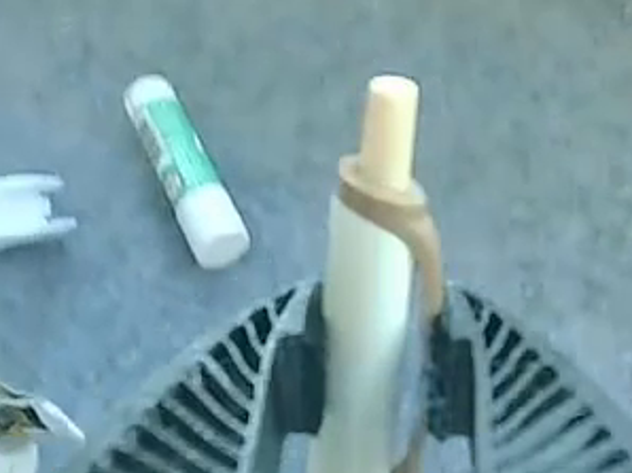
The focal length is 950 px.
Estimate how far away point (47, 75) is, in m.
0.409
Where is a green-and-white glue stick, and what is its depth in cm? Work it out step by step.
Pixel: (211, 223)
Opposite edges: (162, 182), (209, 158)
Apparent span = √((209 - 162)² + (182 - 158)²) = 53 px
Actual span ≈ 1.9 cm
Distance = focal length × actual span / apparent span = 950 × 1.9 / 53 = 34.1 cm
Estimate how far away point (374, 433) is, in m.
0.124
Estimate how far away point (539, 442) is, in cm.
9.7
